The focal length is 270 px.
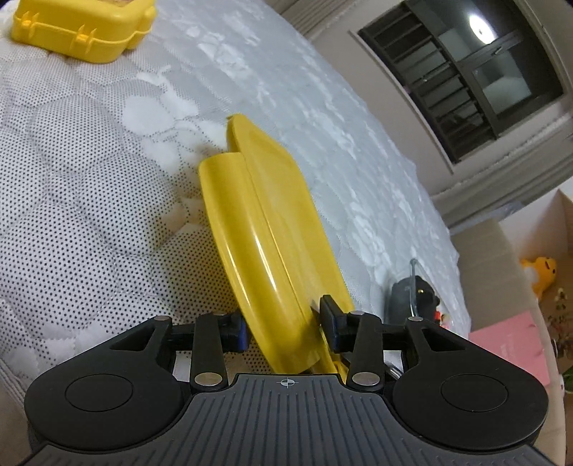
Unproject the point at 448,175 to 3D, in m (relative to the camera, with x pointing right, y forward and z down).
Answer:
(1.390, 1.959, -0.526)

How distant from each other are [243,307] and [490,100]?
2.535m

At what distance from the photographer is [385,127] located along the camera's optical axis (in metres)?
1.951

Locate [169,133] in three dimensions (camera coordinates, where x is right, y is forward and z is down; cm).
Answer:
(-9.9, 19.8, -8.7)

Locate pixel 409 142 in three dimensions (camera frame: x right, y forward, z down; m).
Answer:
(1.007, 1.953, -0.777)

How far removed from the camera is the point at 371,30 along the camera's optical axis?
5.226 ft

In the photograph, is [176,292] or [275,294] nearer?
[275,294]

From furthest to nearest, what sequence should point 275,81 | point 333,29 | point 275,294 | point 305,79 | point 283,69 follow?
point 333,29 > point 305,79 > point 283,69 > point 275,81 > point 275,294

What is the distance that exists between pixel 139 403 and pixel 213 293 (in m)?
0.123

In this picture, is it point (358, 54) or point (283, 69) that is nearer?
point (283, 69)

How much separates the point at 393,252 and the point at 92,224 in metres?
0.460

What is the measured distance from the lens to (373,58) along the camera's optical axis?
1.666 m

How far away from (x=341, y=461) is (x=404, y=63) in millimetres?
2384

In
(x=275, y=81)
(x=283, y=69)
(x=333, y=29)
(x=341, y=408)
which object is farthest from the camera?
(x=333, y=29)

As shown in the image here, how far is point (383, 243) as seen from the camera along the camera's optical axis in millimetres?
440

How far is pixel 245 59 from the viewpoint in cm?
38.7

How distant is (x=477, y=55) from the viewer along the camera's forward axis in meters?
1.377

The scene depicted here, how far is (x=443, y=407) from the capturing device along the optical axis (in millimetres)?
45

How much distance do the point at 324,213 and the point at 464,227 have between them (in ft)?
6.671

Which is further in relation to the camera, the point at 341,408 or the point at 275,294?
the point at 275,294

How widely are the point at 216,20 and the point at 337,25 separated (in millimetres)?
1771

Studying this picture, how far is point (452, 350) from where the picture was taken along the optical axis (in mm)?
72

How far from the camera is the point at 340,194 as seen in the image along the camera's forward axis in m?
0.398
